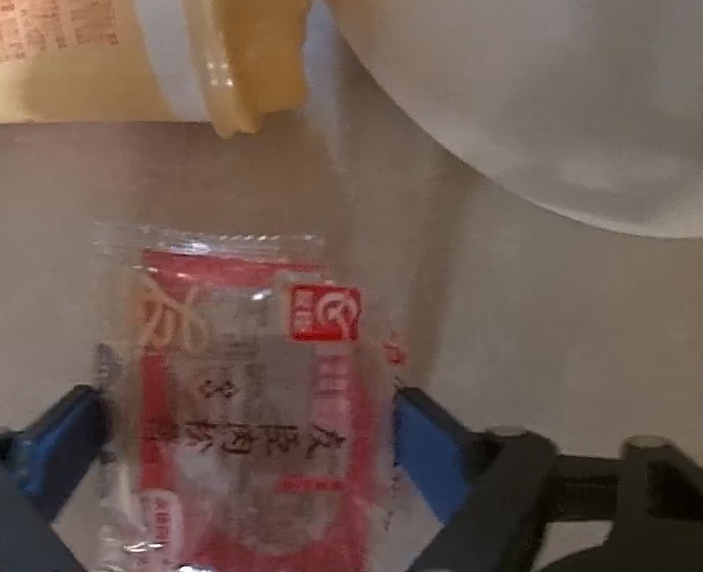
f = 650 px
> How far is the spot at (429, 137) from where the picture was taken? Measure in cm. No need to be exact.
approx. 19 cm
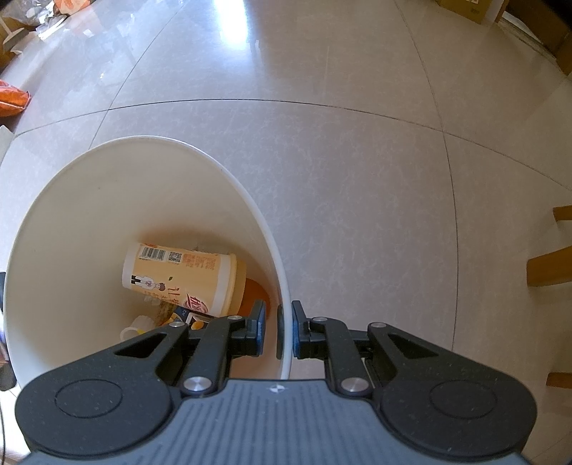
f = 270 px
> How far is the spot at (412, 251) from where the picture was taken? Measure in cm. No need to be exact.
approx. 38 cm
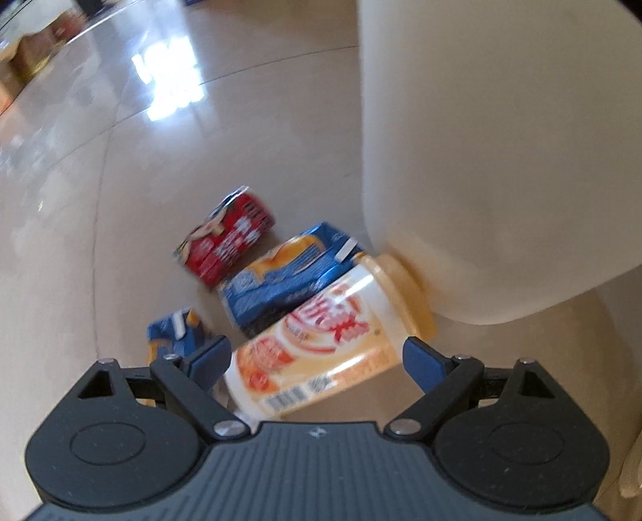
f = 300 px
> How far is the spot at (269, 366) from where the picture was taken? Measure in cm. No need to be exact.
approx. 19 cm
